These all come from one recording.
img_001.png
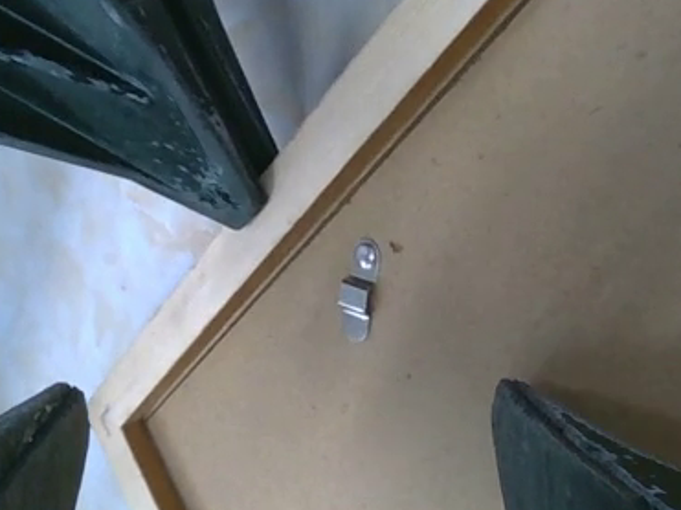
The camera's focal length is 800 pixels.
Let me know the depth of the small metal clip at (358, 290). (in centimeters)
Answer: About 17.5 cm
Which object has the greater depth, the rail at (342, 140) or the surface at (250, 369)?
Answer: The surface at (250, 369)
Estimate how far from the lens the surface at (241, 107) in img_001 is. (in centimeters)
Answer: About 17.1 cm
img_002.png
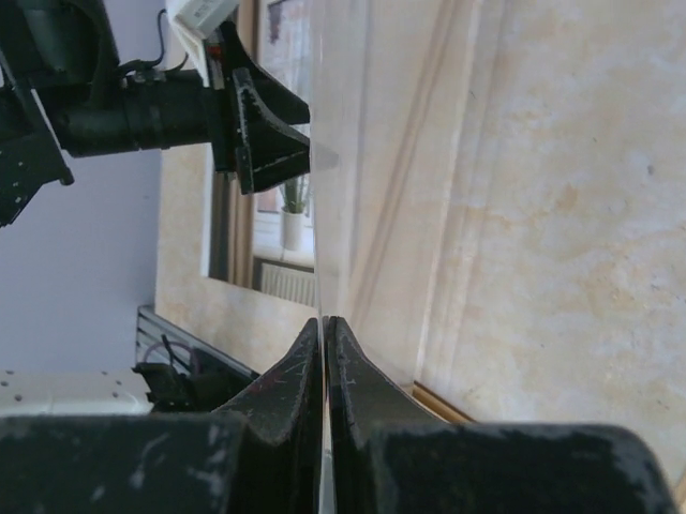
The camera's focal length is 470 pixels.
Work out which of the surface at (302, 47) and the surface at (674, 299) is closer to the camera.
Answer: The surface at (674, 299)
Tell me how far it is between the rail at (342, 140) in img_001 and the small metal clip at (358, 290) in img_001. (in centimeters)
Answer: About 3.3 cm
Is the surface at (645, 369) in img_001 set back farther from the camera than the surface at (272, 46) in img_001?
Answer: No
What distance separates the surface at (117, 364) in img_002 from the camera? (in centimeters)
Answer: About 87.9 cm
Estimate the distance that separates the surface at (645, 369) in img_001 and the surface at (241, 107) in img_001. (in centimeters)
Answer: About 9.6 cm
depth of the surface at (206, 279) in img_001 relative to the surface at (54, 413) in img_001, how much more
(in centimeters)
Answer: About 7.2 cm
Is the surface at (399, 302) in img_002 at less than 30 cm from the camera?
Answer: No
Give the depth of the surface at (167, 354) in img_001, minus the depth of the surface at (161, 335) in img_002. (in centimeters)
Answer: -61.8 cm
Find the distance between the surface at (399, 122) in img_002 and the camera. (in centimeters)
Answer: About 46.5 cm
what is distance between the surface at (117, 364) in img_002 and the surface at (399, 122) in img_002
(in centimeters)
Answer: About 72.6 cm
